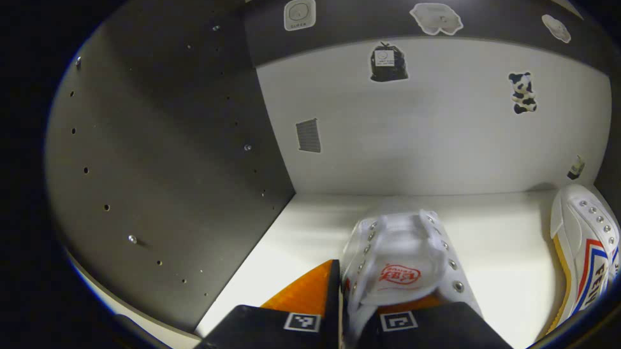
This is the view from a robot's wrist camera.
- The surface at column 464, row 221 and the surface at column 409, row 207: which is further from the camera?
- The surface at column 409, row 207
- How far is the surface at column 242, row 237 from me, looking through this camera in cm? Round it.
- Around 20 centimetres
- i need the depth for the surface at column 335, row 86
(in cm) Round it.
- Around 18 centimetres
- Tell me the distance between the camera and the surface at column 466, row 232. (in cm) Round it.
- Around 15 centimetres
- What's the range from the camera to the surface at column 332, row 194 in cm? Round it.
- Around 27 centimetres
